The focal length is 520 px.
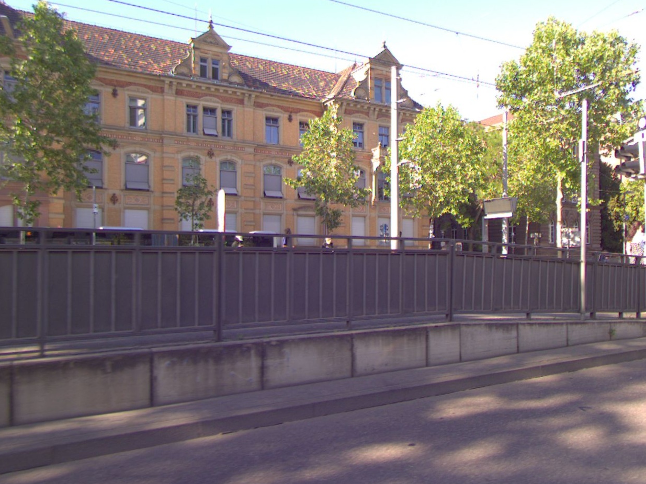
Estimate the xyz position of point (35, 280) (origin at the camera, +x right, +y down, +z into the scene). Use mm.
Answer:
(-2210, 282, 3970)

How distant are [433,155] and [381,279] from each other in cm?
2970

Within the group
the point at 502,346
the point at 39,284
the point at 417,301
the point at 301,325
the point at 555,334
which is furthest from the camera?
the point at 555,334

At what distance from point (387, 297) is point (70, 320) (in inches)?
123

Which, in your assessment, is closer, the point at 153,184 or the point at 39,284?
the point at 39,284

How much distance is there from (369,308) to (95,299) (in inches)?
107

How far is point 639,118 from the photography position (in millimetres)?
8731

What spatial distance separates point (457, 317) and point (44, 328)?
4.40 meters

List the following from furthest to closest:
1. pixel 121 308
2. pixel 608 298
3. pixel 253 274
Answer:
pixel 608 298, pixel 253 274, pixel 121 308

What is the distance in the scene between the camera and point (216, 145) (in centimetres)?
4117

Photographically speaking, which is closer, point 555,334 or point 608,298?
point 555,334

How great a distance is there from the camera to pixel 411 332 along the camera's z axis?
5676 mm

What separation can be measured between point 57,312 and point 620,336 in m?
7.21

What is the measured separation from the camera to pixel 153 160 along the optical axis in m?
39.0

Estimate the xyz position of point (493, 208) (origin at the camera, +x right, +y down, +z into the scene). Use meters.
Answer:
(7.78, -1.49, 23.53)

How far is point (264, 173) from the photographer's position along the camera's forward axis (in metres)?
43.8

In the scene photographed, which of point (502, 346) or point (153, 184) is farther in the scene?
point (153, 184)

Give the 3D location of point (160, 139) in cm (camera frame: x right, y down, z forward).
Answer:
(-1230, -745, 3912)

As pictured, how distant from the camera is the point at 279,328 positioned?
5.19 m

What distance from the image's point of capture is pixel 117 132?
124ft

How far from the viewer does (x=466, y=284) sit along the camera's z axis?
6302mm

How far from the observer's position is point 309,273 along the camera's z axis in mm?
5211

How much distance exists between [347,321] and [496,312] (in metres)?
2.50
